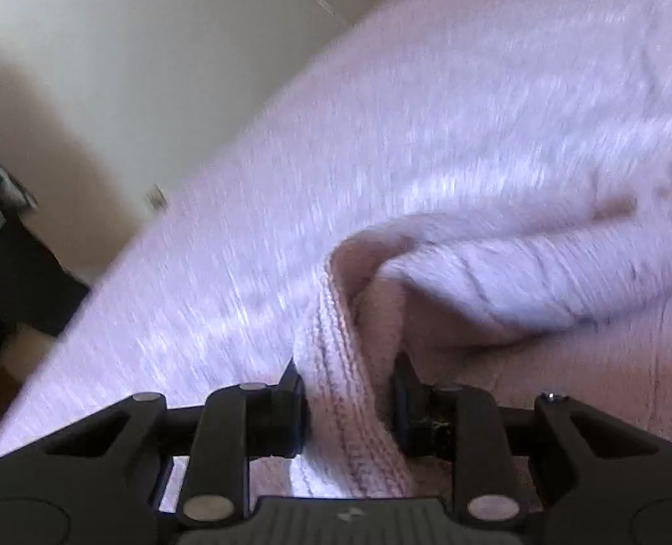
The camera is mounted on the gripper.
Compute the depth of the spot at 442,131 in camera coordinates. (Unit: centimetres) 53 cm
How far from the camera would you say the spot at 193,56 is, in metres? 1.88 m
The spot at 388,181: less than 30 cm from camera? no
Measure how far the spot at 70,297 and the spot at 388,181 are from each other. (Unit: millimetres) 1080 mm
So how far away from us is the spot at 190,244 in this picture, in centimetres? 74 cm
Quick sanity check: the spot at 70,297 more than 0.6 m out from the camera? yes
